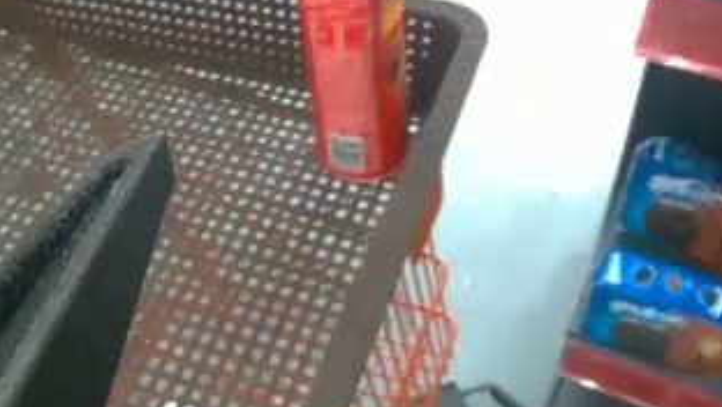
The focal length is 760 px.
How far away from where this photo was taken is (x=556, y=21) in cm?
171.3

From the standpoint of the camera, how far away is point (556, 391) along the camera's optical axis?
106.2 centimetres

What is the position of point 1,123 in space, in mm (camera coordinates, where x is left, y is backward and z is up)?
(255, -559, 57)

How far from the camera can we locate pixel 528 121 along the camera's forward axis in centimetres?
152.2

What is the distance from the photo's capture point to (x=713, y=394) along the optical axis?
64.2 centimetres

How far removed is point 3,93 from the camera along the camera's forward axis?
1.896 ft

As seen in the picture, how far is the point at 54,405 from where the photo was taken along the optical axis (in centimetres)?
8.9

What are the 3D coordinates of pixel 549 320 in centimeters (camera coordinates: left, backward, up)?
(-31.1, -122.1, -19.0)

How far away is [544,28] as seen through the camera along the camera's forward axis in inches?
67.06

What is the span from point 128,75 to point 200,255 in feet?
0.602

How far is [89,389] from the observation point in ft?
0.322

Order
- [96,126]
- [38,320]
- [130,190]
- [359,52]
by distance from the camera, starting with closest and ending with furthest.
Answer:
1. [38,320]
2. [130,190]
3. [359,52]
4. [96,126]

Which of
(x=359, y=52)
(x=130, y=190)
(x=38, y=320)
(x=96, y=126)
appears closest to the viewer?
(x=38, y=320)

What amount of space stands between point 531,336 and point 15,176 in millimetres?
878

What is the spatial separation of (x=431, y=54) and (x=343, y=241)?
0.453 feet

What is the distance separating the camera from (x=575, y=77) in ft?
5.276

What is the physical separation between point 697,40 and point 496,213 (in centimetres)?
95.7

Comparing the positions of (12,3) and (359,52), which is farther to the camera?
(12,3)

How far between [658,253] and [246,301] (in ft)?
1.512

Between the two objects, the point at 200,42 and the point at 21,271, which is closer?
the point at 21,271

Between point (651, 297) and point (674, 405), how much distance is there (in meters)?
0.122

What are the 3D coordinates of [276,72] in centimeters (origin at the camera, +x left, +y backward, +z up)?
(5.9, -55.7, 9.5)

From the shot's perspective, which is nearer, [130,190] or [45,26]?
[130,190]
